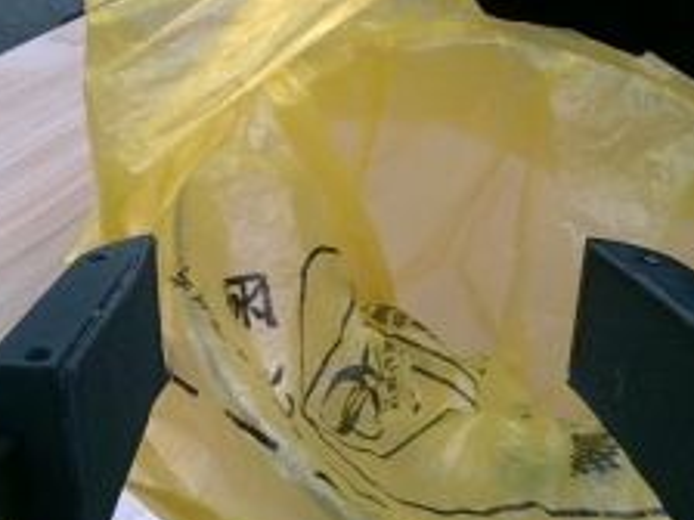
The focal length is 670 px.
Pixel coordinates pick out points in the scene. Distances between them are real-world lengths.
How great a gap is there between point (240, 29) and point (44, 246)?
7.93 inches

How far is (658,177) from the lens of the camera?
0.640ft

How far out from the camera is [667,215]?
0.638ft

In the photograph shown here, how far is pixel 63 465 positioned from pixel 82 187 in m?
0.298

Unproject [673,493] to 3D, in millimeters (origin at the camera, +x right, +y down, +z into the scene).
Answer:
(37, 27, 79)

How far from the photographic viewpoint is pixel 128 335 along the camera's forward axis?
0.261 ft

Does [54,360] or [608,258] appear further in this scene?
[608,258]

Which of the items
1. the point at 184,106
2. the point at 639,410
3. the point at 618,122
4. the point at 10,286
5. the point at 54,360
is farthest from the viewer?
the point at 10,286

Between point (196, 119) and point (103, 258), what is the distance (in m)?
0.048

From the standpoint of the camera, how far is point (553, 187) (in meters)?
0.209

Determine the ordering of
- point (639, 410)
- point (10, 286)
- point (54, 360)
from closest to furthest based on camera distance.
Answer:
point (54, 360)
point (639, 410)
point (10, 286)

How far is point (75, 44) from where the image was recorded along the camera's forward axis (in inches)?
16.72

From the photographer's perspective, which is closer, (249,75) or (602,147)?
(249,75)

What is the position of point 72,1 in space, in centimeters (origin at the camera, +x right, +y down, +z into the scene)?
(-71.0, -67.0, 167.2)

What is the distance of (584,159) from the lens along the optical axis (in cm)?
20.3

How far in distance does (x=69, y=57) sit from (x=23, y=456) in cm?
40.4

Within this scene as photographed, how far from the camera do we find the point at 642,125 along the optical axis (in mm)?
195

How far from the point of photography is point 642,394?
8.5cm

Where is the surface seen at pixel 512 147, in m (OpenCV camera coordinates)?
(0.051, -0.035, 0.211)

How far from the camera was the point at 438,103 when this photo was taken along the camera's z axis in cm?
20.7

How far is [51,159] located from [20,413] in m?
0.316

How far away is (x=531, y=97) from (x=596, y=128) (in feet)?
0.068

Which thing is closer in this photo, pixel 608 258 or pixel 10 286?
pixel 608 258
